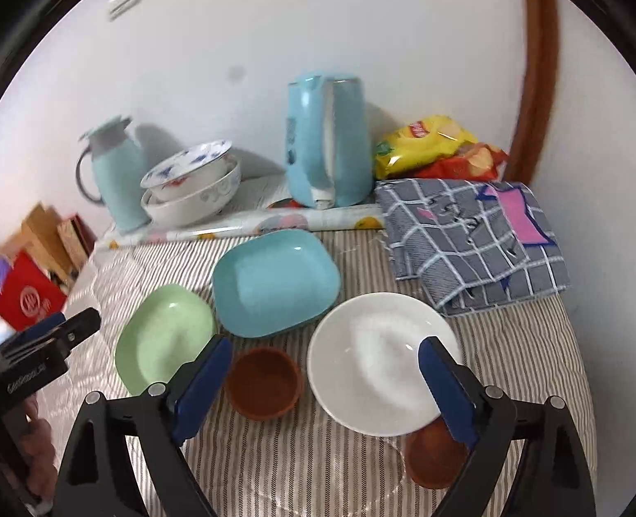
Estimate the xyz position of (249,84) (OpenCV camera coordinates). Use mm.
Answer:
(-126, -318, 368)

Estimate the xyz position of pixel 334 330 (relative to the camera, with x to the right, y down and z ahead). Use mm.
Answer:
(13, 59, 203)

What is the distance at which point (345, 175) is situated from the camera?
1.128 ft

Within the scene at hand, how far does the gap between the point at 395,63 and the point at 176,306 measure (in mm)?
511

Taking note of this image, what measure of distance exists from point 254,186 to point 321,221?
0.205 meters

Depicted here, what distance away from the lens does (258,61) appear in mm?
336

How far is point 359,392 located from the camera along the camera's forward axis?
189 millimetres

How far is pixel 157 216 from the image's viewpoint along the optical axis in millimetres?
348

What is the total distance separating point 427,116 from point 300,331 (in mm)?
443

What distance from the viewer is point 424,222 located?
0.881 feet

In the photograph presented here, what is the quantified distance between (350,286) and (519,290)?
226 millimetres

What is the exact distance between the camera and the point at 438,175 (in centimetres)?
35.6

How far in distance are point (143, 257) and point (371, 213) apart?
1.285ft

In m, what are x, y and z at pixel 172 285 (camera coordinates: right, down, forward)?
(-0.177, 0.031, 0.270)

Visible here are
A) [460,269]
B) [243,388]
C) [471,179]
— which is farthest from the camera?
[471,179]

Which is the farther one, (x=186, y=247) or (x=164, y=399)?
(x=186, y=247)

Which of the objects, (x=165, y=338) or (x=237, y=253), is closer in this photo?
(x=165, y=338)

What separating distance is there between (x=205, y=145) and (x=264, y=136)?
0.125m

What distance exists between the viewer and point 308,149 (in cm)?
26.5

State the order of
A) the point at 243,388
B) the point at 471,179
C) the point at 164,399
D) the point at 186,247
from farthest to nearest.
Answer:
the point at 186,247 → the point at 471,179 → the point at 243,388 → the point at 164,399

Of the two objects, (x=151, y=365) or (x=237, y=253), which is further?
(x=237, y=253)

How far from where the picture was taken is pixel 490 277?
24.7 cm

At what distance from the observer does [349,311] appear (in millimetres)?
211
